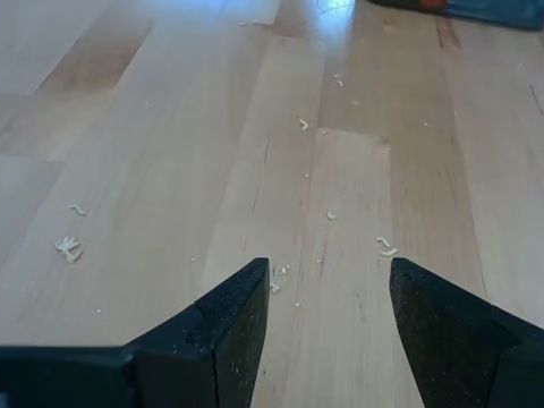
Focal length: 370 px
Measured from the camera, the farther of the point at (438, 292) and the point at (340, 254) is the point at (340, 254).
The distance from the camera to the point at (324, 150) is 234 millimeters.
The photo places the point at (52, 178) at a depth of 215 millimeters.
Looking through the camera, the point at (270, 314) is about 174 millimeters away.
